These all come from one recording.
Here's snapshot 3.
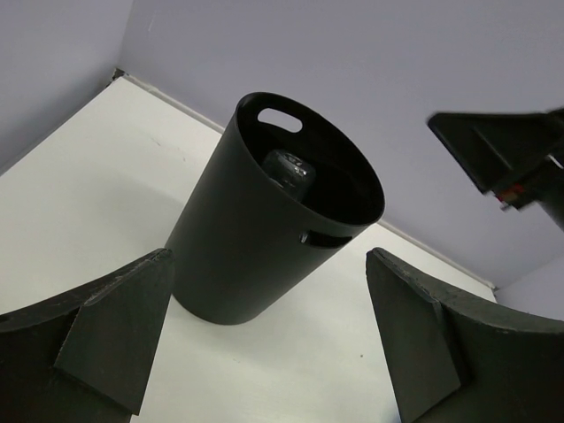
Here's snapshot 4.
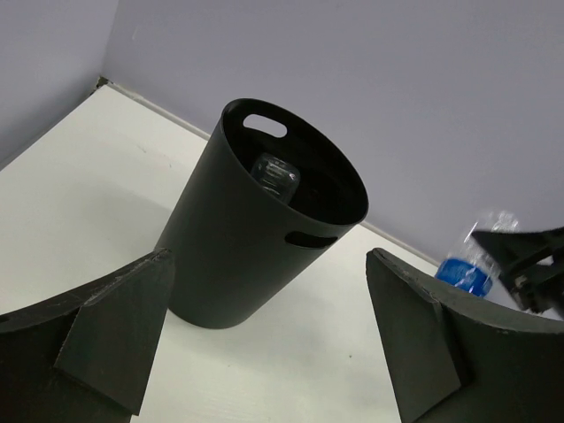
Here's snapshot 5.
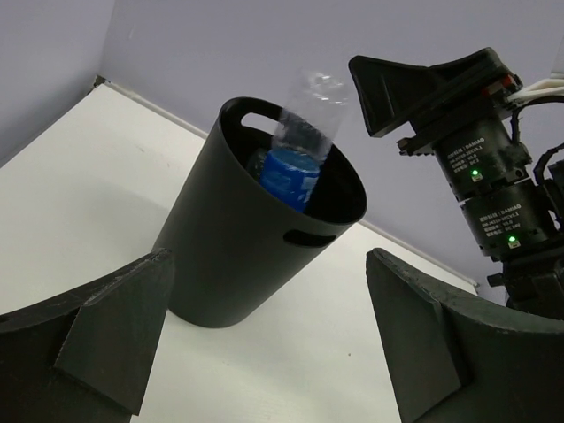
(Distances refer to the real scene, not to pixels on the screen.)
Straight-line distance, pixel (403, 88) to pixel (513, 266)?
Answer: 163 mm
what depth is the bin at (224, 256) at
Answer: 369 mm
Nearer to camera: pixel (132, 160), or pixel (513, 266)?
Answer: Pixel (513, 266)
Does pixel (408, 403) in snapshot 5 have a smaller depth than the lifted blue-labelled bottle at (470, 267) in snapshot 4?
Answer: Yes
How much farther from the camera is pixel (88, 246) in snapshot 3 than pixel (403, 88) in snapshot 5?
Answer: 162 mm
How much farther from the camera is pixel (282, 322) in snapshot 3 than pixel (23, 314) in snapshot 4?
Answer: 438 mm
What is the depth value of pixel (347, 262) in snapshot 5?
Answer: 748 mm
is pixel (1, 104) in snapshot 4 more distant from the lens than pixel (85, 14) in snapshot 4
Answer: No
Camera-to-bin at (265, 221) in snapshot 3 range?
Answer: 325 mm
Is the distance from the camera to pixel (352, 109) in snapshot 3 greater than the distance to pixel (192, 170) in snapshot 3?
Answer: Yes
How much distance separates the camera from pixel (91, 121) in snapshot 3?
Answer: 575 mm
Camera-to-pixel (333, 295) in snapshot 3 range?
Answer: 618 mm
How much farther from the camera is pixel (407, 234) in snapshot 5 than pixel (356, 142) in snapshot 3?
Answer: 190 mm
